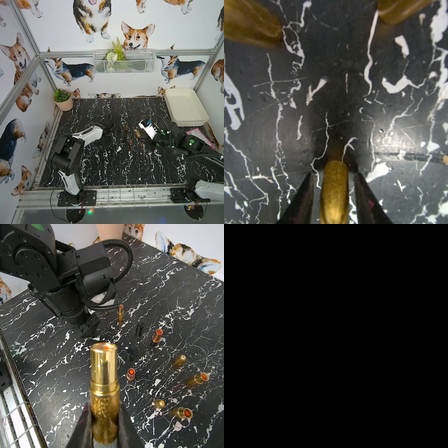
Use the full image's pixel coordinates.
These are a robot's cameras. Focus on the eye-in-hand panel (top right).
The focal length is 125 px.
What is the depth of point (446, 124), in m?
0.081
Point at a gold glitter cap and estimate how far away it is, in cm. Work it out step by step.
Location: (334, 192)
Edge pixels: (321, 191), (348, 192)
Span in the image = sqrt((348 - 321)**2 + (192 - 191)**2) = 27 px
Actual span ~ 1.8 cm
Depth = focal length * actual span / span in the image = 125 * 1.8 / 27 = 8.3 cm
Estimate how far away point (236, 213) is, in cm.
11.8
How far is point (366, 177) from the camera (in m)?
0.097
